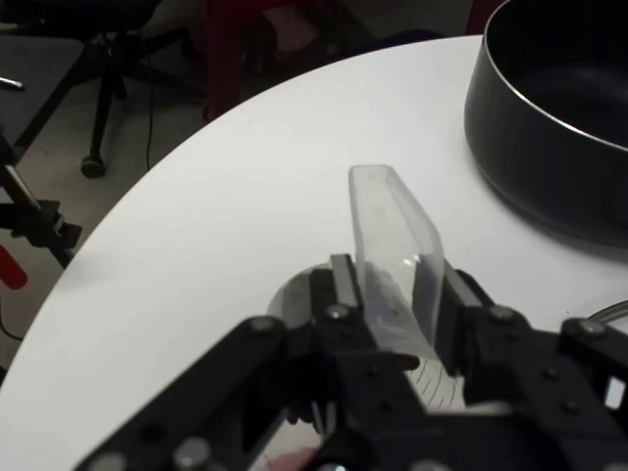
Operator: 0.2 meters — is point (317, 237) closer than that to the camera?
a) Yes
b) No
Robot: b
Operator: If I drew a straight line from point (317, 237) to point (161, 343), how long would it be?
a) 0.14 meters
b) 0.62 meters
c) 0.30 meters
Robot: a
Operator: Which is the closer of the two, point (38, 63) or point (25, 304)?
a) point (25, 304)
b) point (38, 63)
Robot: b
Operator: What's the camera's distance to point (12, 111)?
a) 0.40 meters
b) 0.21 meters
Robot: a
Operator: Which is nearer to the camera, would you say: point (161, 343) or point (601, 99)?
a) point (161, 343)
b) point (601, 99)
Robot: a
Operator: From the camera, how far is point (178, 95)?
a) 1.62 meters
b) 1.11 meters
c) 2.34 meters
d) 3.39 meters
Robot: a
